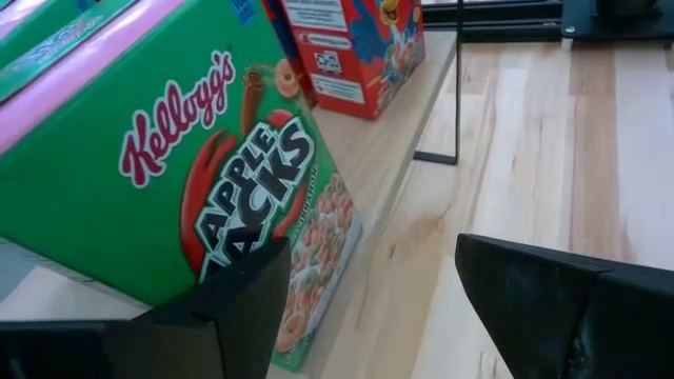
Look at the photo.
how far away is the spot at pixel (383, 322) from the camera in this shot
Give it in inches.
approximately 11.5 inches
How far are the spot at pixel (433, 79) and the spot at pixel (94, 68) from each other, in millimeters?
approximately 206 millimeters
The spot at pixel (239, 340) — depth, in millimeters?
approximately 68 millimeters
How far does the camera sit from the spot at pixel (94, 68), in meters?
approximately 0.066 meters
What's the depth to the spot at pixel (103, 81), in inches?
approximately 2.6 inches
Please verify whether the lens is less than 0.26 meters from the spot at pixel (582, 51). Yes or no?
no
